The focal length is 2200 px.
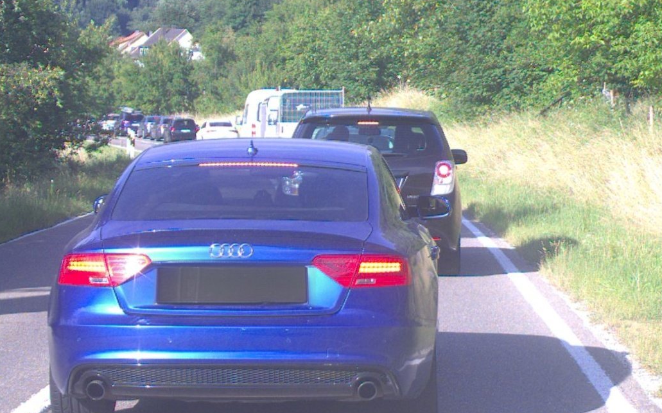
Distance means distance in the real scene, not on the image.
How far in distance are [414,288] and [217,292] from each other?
0.87m

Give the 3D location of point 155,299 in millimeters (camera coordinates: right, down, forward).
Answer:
(-761, 399, 9587)

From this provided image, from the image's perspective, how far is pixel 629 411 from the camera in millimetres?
11421

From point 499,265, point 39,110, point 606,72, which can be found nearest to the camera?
point 499,265

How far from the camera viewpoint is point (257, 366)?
31.0 feet

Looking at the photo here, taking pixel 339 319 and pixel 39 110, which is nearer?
pixel 339 319

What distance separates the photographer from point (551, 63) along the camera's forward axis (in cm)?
6038

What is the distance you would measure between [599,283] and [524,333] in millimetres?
3280

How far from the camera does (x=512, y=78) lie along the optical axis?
2862 inches

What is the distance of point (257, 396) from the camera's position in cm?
942

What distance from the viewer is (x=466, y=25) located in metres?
78.8

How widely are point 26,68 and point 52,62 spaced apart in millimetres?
5578

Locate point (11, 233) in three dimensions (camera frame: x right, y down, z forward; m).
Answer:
(-3.88, 0.33, 26.98)

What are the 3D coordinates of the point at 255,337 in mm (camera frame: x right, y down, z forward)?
(-319, 547, 9318)

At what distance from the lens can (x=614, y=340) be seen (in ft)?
49.5

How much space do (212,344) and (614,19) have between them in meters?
37.4

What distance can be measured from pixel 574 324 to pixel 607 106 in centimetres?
4093

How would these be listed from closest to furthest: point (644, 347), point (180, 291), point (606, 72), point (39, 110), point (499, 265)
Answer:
point (180, 291)
point (644, 347)
point (499, 265)
point (39, 110)
point (606, 72)

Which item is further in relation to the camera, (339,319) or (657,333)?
(657,333)

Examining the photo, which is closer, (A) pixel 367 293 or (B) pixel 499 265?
(A) pixel 367 293

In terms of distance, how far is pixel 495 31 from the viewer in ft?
236

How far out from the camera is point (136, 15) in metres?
54.9

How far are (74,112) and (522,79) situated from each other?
28316mm
